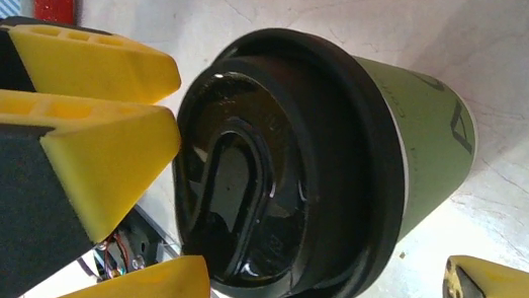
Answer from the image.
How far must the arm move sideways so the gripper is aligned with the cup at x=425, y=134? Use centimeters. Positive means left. -3.3
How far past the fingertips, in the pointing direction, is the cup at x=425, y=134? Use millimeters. 48
